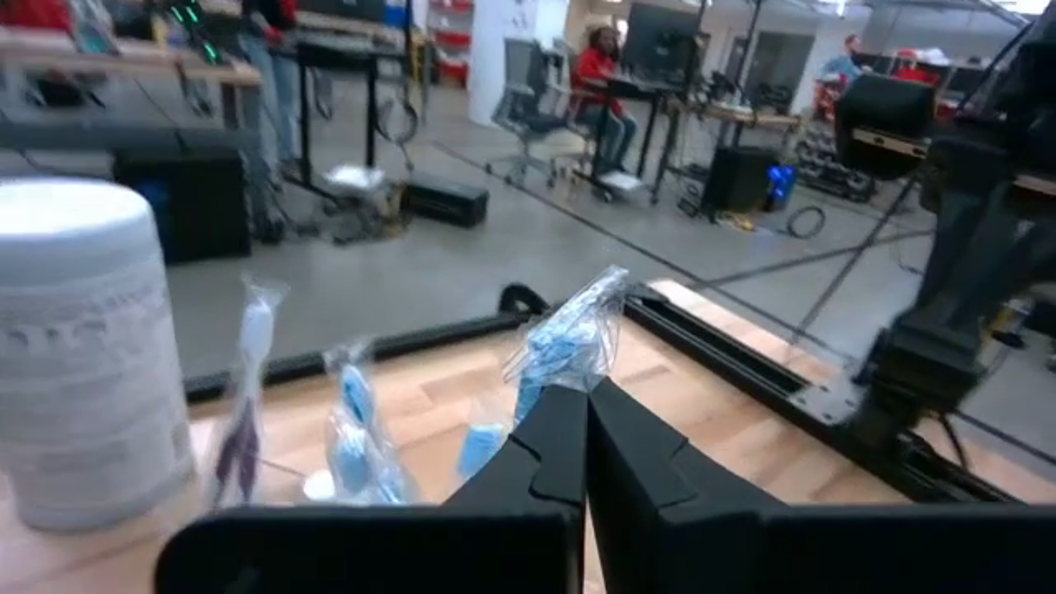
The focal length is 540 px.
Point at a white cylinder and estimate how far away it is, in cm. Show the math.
Position in the image: (96, 459)
Endpoints: (96, 182), (96, 527)
Apparent size = 527 - 182 = 345 px
Physical size ≈ 23.1 cm
Depth = focal length * physical size / apparent size = 540 * 23.1 / 345 = 36.2 cm
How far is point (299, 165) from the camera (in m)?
3.589
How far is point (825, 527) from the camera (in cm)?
3.5
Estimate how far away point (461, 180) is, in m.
4.389
